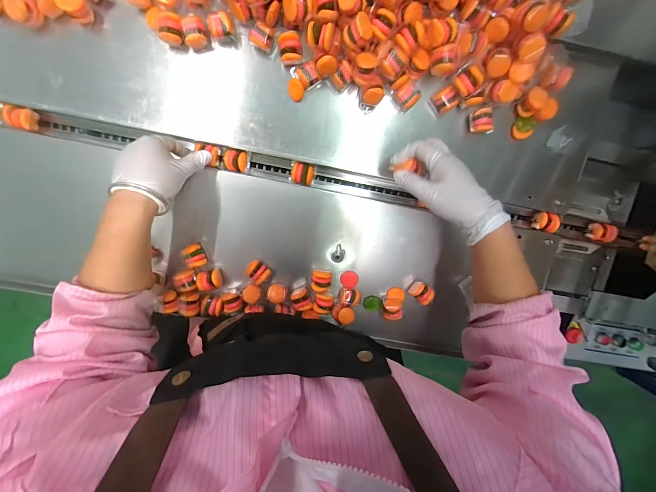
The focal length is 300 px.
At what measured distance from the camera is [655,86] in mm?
618

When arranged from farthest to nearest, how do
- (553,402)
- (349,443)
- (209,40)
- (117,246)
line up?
(209,40)
(117,246)
(553,402)
(349,443)

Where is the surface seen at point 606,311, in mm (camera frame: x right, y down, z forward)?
(628, 147, 668)

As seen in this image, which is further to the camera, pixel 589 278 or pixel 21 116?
pixel 589 278

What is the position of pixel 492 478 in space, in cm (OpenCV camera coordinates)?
(11.3, 15.9, 20.3)

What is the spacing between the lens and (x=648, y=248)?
497 mm

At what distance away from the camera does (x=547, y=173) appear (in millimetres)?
621

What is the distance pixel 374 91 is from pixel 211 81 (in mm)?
236

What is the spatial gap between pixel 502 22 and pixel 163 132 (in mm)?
476

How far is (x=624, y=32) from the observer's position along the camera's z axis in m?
0.66

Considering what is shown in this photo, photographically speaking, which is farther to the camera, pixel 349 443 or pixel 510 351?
pixel 510 351

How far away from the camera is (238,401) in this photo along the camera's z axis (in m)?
0.24

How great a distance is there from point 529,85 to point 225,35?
434 mm

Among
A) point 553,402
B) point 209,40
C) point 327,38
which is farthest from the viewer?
point 209,40

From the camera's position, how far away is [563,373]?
1.045 feet

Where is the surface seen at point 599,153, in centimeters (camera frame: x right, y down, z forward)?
(47.1, -16.1, 51.4)

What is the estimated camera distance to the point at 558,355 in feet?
1.09

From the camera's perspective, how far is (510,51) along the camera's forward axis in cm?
39.6

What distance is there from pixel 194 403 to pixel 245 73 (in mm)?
424

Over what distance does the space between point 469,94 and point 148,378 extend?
0.51 metres

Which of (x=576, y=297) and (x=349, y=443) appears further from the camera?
(x=576, y=297)

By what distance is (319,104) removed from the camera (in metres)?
0.44

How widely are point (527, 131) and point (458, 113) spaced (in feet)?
0.34
